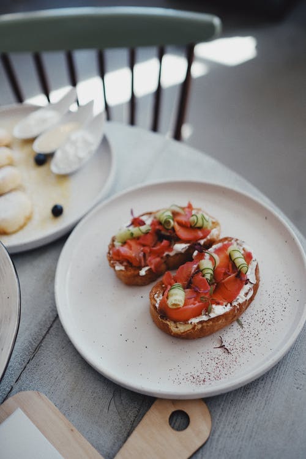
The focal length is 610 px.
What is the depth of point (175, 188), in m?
0.706
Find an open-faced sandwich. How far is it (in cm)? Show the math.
Position in the image: (160, 243)
Opposite edges: (109, 265), (215, 218)
Apparent span = sqrt((215 - 109)^2 + (265 - 218)^2) = 116 px
Physical span: about 12.0 cm
Distance = focal length * physical span / apparent span = 610 * 12.0 / 116 = 63.1 cm
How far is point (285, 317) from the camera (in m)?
0.582
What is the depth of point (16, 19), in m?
0.804
